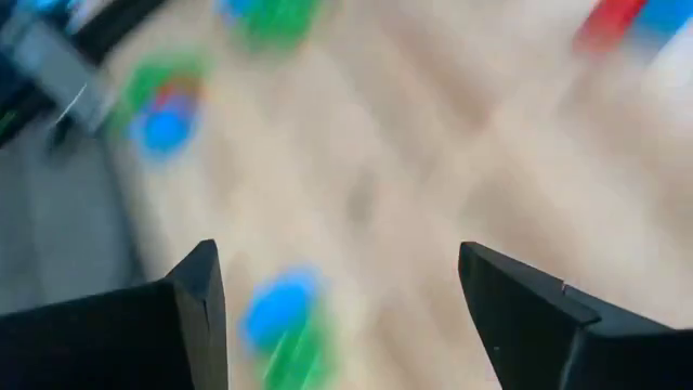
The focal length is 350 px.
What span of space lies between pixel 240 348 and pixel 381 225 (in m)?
0.187

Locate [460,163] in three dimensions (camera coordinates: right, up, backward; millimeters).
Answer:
(98, 30, -324)

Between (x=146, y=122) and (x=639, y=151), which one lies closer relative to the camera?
(x=639, y=151)

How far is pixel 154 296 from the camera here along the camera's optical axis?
4.8 cm

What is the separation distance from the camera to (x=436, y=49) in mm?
361

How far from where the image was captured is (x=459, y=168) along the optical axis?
32.3 cm

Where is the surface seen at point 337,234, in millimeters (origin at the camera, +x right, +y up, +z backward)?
(-16, -38, -346)

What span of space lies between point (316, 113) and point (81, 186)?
36.4 centimetres

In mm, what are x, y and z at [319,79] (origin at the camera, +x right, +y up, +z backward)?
(-38, 132, -399)

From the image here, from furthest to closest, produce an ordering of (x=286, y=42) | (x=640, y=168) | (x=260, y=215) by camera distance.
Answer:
(x=286, y=42), (x=260, y=215), (x=640, y=168)

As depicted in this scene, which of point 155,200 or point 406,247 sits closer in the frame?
point 406,247

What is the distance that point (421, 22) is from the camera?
0.375 m

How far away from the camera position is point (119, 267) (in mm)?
424

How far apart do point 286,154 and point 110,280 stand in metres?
0.267

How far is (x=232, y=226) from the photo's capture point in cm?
39.0

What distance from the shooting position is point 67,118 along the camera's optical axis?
0.539m

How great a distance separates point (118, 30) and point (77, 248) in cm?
33.2

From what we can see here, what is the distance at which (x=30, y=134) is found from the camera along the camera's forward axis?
1.853ft

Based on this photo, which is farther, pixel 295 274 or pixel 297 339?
pixel 295 274

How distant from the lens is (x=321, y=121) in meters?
0.385

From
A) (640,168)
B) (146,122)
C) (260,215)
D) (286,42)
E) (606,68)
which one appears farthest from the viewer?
(146,122)

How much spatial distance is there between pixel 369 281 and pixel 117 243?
0.332m

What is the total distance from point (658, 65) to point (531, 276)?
32.3 cm
